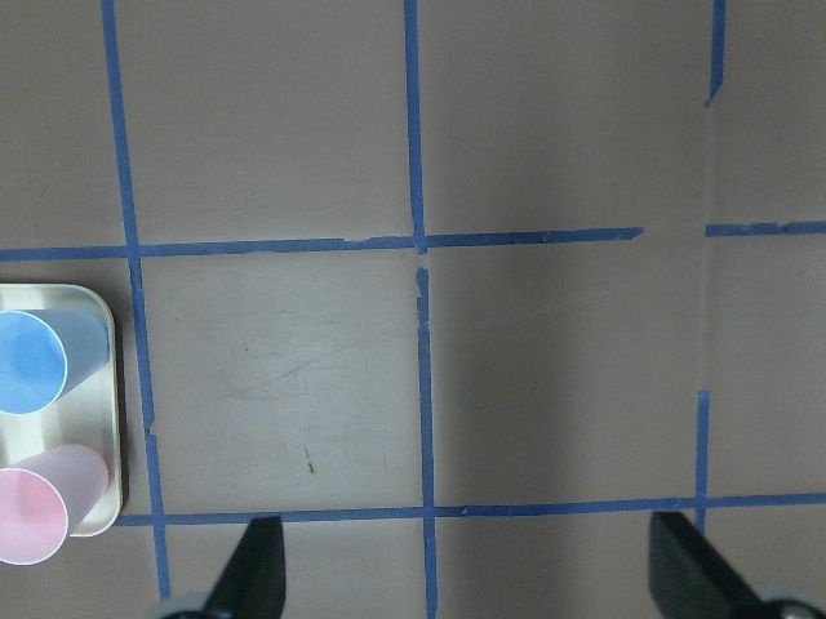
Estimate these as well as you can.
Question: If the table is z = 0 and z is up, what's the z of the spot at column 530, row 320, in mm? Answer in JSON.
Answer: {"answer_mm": 0}

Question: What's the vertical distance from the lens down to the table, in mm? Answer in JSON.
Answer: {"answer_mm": 504}

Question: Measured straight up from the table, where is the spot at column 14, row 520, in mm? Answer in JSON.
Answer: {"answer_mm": 69}

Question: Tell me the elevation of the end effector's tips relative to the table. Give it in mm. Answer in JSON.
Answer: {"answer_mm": 353}

